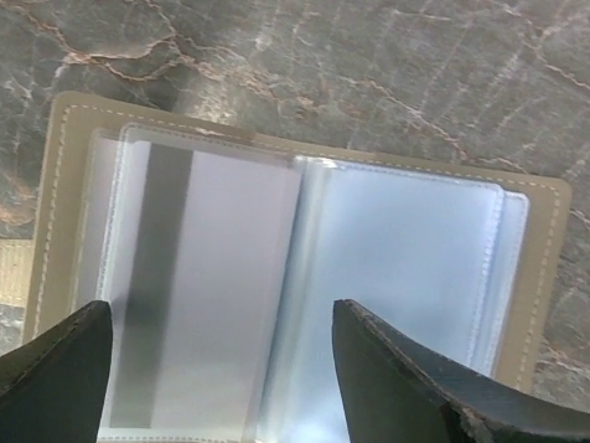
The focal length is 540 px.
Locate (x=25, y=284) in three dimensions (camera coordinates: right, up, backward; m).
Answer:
(-0.075, -0.017, -0.140)

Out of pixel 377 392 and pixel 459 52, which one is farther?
pixel 459 52

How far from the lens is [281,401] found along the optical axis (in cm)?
17.2

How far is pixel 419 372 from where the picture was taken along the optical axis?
3.70 inches

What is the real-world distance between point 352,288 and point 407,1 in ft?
0.298

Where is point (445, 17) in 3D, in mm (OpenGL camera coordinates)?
(45, 62, -175)

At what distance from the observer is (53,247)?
139mm

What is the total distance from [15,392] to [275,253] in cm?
9.8

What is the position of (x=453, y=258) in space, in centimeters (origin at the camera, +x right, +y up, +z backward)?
(4.7, -1.1, -16.7)

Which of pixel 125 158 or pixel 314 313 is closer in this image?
pixel 125 158

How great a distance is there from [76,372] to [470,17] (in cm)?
15.2

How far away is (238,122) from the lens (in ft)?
0.592

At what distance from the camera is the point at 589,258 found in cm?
17.3

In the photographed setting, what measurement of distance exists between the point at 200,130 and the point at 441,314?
0.095 m

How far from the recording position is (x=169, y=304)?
0.154 metres

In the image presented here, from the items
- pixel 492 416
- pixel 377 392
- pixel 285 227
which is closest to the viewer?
pixel 492 416

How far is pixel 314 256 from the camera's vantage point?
170 mm

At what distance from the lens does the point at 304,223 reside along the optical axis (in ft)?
0.556

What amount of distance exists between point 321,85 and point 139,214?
0.242 ft

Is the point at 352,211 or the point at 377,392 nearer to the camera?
the point at 377,392

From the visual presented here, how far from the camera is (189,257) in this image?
0.507ft

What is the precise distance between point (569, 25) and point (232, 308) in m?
0.131

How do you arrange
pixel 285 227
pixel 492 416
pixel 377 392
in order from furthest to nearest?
pixel 285 227 → pixel 377 392 → pixel 492 416
